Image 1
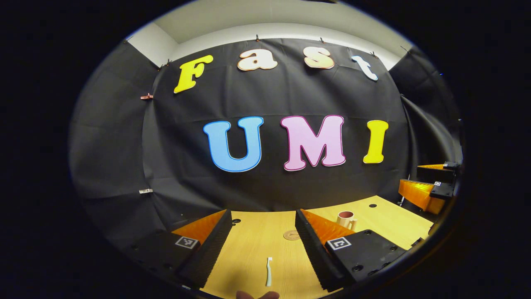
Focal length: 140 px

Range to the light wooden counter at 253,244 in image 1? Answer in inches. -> 17.3 inches
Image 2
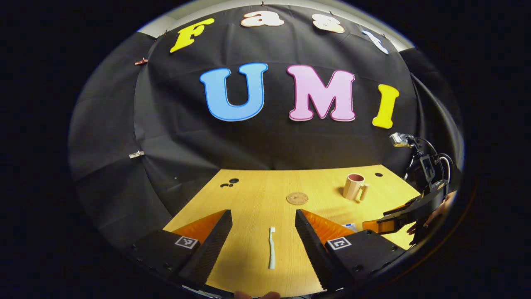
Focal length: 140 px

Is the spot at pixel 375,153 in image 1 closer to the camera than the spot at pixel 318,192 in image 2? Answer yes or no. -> no
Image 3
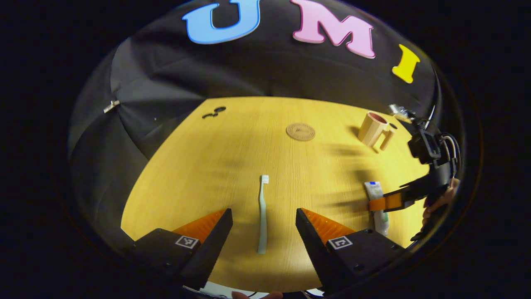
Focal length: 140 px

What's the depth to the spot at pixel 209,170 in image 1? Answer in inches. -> 28.0 inches
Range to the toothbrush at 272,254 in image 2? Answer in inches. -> 10.0 inches
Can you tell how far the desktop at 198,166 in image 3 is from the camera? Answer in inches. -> 11.6 inches
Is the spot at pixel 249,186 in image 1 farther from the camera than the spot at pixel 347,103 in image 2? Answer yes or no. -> yes
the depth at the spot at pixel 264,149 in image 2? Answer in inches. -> 27.0 inches
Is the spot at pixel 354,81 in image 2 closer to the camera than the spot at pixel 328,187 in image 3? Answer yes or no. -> no
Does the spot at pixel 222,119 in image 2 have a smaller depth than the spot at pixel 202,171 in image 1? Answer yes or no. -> yes
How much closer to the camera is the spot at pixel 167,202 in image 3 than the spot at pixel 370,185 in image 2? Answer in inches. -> 11.7 inches
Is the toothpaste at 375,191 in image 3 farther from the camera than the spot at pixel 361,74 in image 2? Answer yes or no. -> no
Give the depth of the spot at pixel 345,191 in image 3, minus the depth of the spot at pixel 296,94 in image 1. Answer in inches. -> -15.9 inches
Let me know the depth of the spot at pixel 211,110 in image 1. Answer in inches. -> 26.0 inches
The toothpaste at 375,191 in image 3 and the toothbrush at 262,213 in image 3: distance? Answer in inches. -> 10.3 inches
